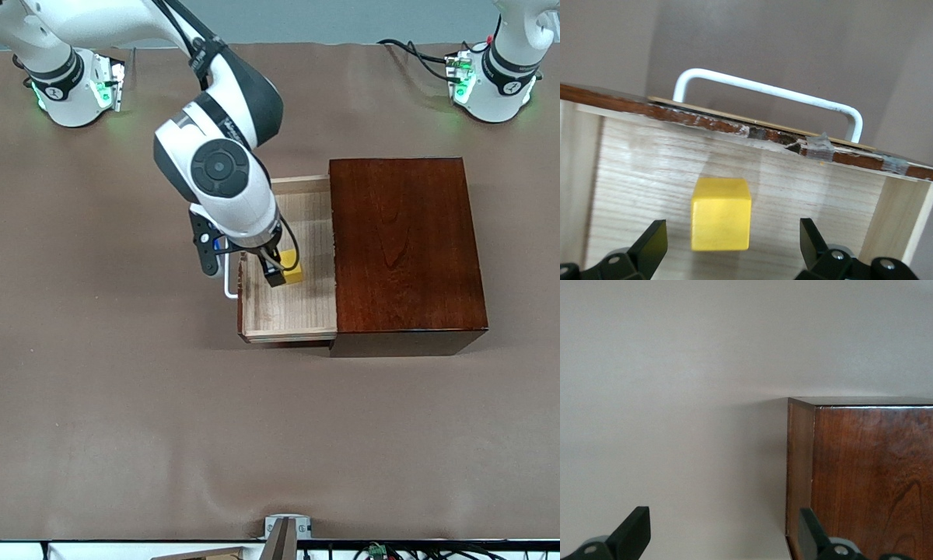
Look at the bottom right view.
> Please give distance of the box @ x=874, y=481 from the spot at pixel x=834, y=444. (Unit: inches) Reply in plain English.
Close to 3in.
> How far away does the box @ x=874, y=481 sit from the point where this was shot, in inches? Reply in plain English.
15in.
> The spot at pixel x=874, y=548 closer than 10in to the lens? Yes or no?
No
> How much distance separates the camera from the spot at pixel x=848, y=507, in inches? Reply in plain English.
Approximately 15in.
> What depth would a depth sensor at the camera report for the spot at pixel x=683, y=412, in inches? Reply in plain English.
Estimated at 23in.
